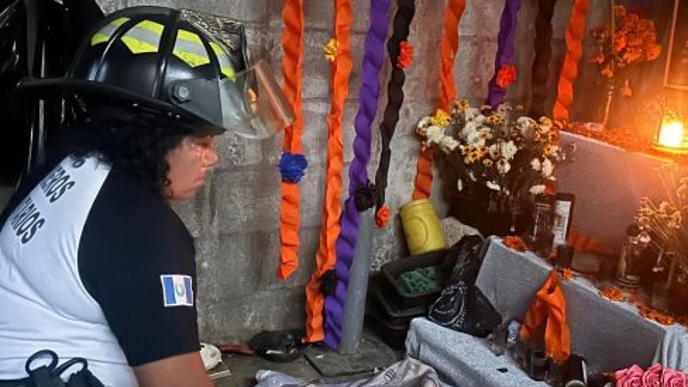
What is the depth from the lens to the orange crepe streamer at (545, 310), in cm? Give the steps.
Edge pixels: (554, 269), (554, 362)
Actual span across the line of sight ≈ 38.2 cm
Span in pixels = 362 - 269 = 93 px
Focal length ≈ 700 px
Depth = focal length · actual span / span in pixels = 700 · 38.2 / 93 = 287.5 cm
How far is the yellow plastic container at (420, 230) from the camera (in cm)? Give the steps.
Edge pixels: (415, 199), (429, 252)
Actual span across the line of sight ≈ 27.9 cm
Span in pixels = √((429 - 415)² + (252 - 199)²) = 55 px
Depth = focal length · actual span / span in pixels = 700 · 27.9 / 55 = 355.1 cm
